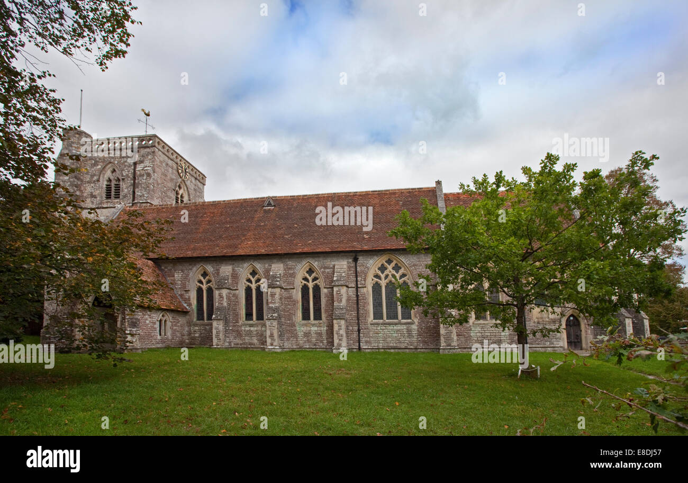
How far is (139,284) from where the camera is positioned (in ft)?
40.7

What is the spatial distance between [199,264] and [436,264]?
14.5 metres

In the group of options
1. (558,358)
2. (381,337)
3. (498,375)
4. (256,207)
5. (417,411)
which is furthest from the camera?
(256,207)

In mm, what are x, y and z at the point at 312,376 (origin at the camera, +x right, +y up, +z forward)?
(-1023, -4394, 13539)

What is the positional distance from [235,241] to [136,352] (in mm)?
7491

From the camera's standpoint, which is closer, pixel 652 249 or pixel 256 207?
pixel 652 249

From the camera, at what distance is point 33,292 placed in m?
10.2

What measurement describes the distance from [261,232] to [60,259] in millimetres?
13336

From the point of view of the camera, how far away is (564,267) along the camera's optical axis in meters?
12.4

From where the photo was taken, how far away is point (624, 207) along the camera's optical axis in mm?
11922

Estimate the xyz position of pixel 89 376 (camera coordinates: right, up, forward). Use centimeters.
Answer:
(-757, -402, 1240)

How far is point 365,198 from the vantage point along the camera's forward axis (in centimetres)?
2470

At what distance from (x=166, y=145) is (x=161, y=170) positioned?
2051 millimetres

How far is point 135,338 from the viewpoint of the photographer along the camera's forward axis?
18781 millimetres

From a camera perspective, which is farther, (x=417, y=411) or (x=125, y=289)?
(x=125, y=289)

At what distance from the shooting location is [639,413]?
32.1 feet

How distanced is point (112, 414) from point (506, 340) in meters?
17.6

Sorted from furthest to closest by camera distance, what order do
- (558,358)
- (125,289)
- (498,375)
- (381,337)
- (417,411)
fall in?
1. (381,337)
2. (558,358)
3. (498,375)
4. (125,289)
5. (417,411)

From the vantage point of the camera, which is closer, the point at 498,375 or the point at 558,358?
the point at 498,375

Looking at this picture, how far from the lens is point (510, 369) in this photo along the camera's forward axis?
1532cm

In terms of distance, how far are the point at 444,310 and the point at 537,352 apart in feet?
27.6

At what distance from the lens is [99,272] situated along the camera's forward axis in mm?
10852

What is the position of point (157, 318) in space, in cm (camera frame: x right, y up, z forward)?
(-915, -375, 2044)
